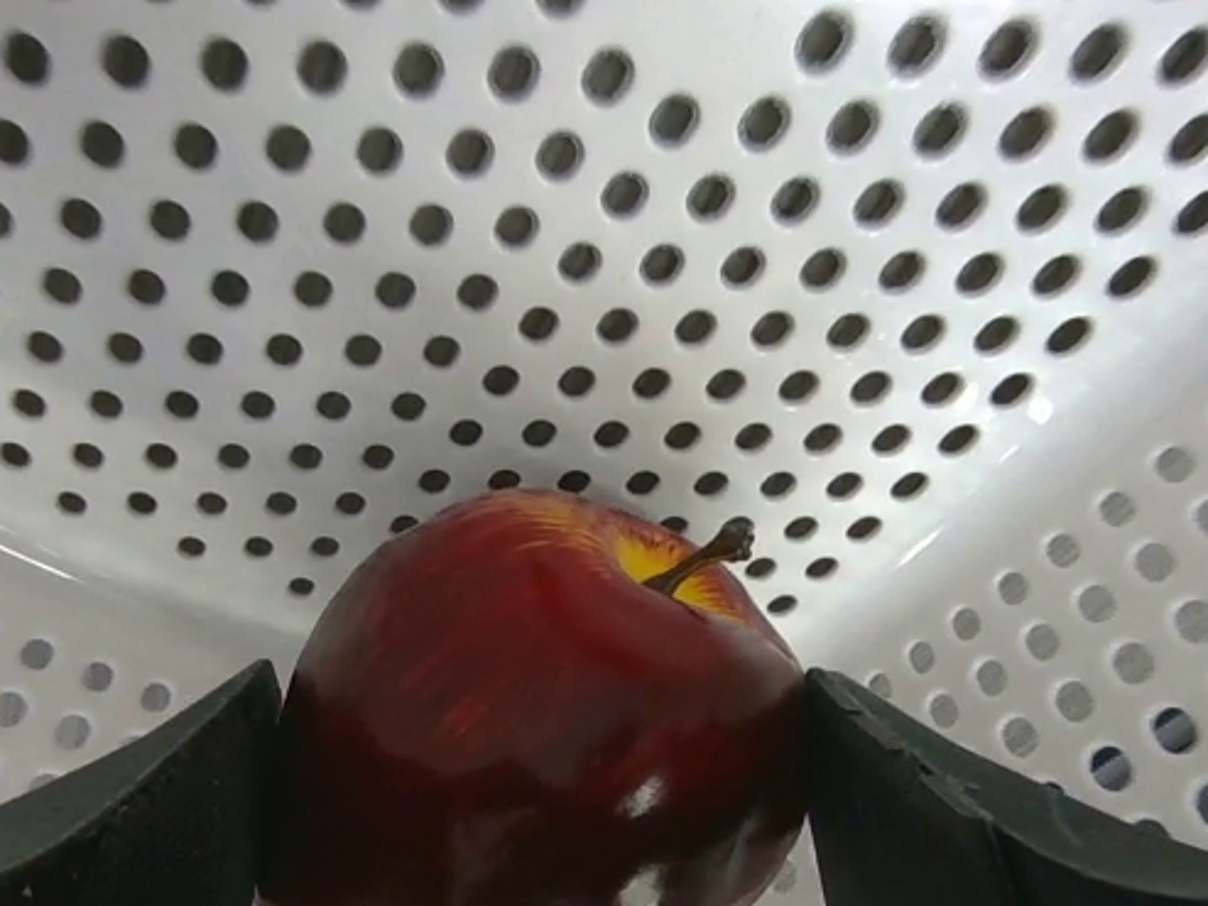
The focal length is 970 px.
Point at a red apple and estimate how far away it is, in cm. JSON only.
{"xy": [540, 757], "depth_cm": 11.0}
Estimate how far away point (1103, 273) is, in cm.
14.6
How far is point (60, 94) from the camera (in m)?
0.122
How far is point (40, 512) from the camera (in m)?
0.169
